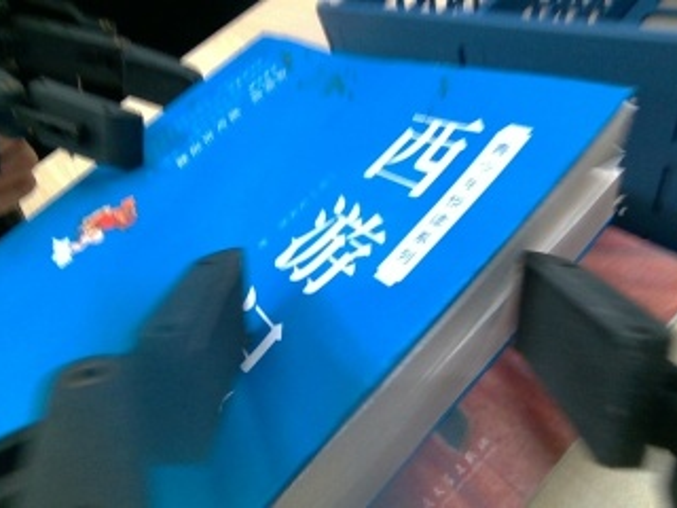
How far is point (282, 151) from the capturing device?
147 millimetres

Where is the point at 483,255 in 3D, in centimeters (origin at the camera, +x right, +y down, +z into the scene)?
(3.0, 0.0, 9.4)

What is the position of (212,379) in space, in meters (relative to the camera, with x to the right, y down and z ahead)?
(-0.020, 0.020, 0.073)

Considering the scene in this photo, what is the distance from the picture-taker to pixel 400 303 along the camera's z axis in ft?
0.311

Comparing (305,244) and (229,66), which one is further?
(229,66)

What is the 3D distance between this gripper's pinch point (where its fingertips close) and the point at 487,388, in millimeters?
39

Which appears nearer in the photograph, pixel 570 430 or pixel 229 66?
pixel 570 430

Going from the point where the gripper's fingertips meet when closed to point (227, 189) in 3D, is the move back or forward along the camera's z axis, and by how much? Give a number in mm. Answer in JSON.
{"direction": "forward", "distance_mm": 34}

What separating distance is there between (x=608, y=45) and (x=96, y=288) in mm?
174

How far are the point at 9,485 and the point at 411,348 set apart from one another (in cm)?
6.6

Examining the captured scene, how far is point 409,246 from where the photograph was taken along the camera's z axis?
10.3cm

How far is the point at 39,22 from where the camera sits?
0.685 ft

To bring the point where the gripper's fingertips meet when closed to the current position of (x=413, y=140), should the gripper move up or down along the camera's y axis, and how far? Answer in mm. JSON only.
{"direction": "up", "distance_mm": 37}

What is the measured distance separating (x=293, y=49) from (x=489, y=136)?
10.6cm

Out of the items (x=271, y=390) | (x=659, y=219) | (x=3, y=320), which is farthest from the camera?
(x=659, y=219)

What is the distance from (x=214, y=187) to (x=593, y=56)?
0.128 m

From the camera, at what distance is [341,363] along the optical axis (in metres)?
0.092

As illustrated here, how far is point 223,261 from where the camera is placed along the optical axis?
89 mm

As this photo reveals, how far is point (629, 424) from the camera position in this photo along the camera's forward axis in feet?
0.217

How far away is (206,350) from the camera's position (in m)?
0.069

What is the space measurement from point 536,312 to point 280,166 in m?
0.088

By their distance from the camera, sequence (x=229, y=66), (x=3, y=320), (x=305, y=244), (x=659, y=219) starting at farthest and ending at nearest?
1. (x=229, y=66)
2. (x=659, y=219)
3. (x=3, y=320)
4. (x=305, y=244)

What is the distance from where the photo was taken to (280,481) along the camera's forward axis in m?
0.083

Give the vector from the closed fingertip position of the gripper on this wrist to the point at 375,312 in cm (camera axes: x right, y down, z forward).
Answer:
(-0.1, 0.6, -1.6)

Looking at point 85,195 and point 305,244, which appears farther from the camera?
point 85,195

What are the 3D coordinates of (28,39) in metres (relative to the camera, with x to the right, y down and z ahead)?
(-0.140, -0.097, 0.207)

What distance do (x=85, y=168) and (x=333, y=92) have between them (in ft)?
1.126
